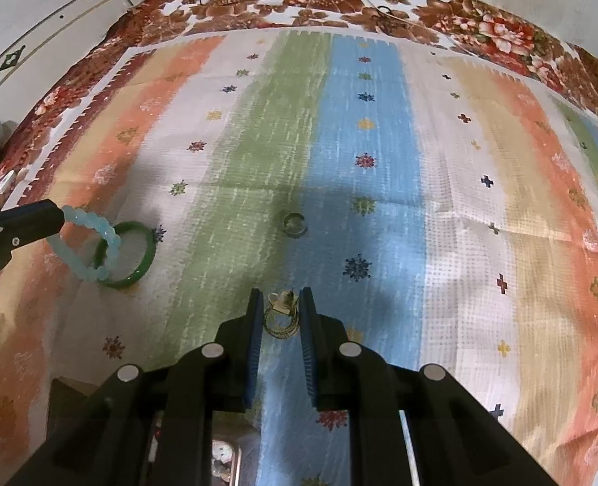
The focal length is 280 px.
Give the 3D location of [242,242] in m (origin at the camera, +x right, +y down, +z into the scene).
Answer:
(-0.049, 0.000, 0.235)

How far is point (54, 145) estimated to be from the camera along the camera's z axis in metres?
0.34

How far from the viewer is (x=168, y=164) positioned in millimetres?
285

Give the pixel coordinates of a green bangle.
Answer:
(127, 256)

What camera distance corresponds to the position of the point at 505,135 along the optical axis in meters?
0.28

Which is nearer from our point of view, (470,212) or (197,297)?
(197,297)

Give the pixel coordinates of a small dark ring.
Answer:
(294,223)

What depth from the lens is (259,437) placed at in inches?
6.41

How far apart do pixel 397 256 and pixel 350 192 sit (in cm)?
7.5

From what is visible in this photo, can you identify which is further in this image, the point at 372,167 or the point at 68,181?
the point at 68,181

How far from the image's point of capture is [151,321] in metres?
0.20

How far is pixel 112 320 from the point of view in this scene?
20.2 cm

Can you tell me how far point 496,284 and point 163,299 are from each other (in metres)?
0.29

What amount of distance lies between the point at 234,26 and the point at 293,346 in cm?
65.2

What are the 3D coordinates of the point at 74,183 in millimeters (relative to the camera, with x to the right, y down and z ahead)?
(-317, -81, 287)

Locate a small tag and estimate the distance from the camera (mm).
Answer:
(283,302), 125 mm

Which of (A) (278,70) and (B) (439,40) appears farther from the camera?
(B) (439,40)

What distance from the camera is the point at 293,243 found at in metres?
0.23

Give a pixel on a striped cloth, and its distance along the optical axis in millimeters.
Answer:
[484, 211], 234 millimeters

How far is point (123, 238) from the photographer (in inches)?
9.52

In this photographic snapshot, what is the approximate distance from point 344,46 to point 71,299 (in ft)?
1.80
